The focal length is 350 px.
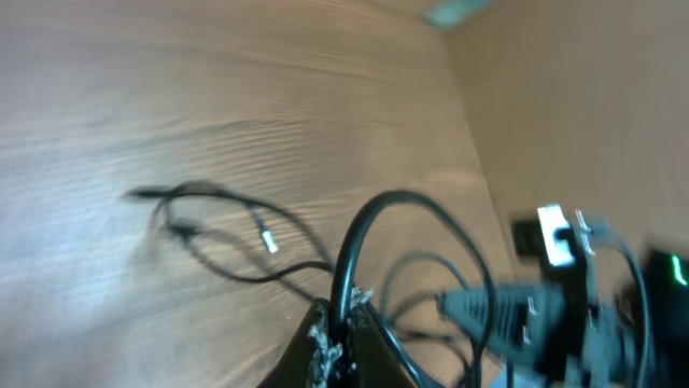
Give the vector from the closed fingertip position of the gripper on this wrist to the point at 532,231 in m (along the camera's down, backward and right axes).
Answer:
(-0.003, -0.198, 0.158)

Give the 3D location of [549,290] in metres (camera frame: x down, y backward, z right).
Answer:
(0.072, -0.260, 0.153)

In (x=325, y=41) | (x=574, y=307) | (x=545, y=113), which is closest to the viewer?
(x=574, y=307)

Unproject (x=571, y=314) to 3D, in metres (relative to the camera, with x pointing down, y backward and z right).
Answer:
(0.087, -0.253, 0.165)

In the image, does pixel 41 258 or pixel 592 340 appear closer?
pixel 592 340

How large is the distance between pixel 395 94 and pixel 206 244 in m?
0.473

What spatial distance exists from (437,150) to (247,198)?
0.456 m

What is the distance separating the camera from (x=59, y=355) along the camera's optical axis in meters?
0.293

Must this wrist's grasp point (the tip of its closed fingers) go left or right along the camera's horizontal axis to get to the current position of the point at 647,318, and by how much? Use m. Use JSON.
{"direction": "right", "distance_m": 0.227}

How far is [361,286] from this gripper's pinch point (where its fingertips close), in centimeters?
44.2

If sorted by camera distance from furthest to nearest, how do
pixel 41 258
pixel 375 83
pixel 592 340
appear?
1. pixel 375 83
2. pixel 41 258
3. pixel 592 340

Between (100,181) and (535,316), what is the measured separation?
0.403 metres

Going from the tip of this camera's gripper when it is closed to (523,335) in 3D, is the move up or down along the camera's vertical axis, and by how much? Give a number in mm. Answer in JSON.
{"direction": "down", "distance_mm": 69}

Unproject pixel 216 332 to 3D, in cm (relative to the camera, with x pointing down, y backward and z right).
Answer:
(15.0, -37.8, -14.0)

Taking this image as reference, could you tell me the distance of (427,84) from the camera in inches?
31.01

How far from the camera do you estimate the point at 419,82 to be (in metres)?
0.765

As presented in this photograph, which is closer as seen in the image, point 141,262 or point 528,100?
point 141,262

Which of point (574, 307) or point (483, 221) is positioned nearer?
point (574, 307)

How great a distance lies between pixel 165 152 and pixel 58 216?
11.5cm

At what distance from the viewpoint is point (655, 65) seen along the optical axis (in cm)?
61.2

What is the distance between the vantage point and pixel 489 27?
31.77 inches

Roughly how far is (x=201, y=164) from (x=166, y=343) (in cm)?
19.5

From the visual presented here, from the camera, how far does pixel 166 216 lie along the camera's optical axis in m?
0.372

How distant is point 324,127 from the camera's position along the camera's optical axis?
55.1cm

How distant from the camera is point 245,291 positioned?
410 millimetres

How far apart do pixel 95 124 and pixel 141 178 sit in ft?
0.221

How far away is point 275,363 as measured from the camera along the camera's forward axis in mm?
412
